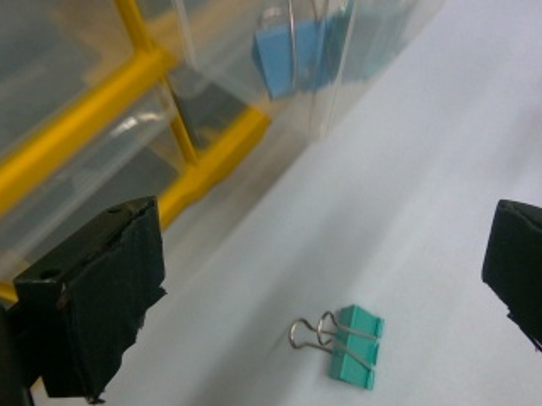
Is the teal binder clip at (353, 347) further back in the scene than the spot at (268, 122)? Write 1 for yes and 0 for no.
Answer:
0
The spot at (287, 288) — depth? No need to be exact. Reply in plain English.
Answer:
From where the picture was taken, the spot at (287, 288) is about 0.24 metres away.
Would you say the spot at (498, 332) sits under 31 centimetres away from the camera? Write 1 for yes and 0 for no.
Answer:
1
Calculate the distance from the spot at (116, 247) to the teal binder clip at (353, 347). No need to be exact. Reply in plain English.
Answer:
The 3D distance between the spot at (116, 247) and the teal binder clip at (353, 347) comes to 0.17 metres.
